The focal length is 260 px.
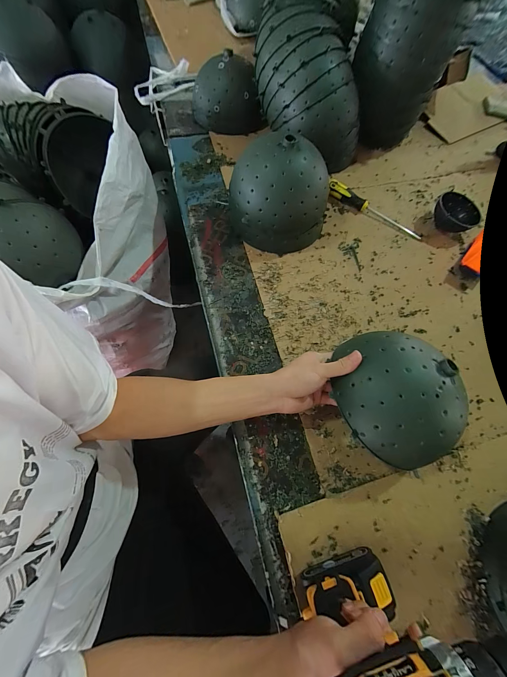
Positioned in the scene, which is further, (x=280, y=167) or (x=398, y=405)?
(x=280, y=167)

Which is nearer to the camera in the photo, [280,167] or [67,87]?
[280,167]

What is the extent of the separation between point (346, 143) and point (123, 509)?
2.923ft

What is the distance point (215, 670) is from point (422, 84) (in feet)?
3.419

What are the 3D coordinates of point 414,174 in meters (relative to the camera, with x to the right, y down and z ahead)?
(0.438, -0.443, 0.716)

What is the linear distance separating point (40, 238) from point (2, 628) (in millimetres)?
515

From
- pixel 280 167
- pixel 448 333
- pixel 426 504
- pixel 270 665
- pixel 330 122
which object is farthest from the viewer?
pixel 330 122

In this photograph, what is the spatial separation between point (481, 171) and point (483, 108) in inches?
11.87

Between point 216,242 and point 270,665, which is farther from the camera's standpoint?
point 216,242

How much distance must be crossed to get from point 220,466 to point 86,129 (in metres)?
1.126

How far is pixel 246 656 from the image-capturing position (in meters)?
0.264

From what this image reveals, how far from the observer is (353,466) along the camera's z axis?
16.77 inches

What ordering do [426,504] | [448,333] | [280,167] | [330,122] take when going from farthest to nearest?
[330,122], [448,333], [280,167], [426,504]

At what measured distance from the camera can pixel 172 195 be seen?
104.6 centimetres

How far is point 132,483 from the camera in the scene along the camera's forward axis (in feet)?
1.480

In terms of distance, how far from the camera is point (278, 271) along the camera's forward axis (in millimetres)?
566

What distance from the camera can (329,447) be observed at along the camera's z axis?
1.424ft

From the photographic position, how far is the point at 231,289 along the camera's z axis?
54.8cm

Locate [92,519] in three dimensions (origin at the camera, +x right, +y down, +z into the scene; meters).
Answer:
(-0.229, 0.258, 0.377)

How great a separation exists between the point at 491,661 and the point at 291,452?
26.5cm

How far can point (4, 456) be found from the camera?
8.22 inches

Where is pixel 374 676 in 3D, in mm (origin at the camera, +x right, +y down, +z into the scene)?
(94, 262, 205)

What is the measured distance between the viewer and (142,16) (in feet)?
3.482
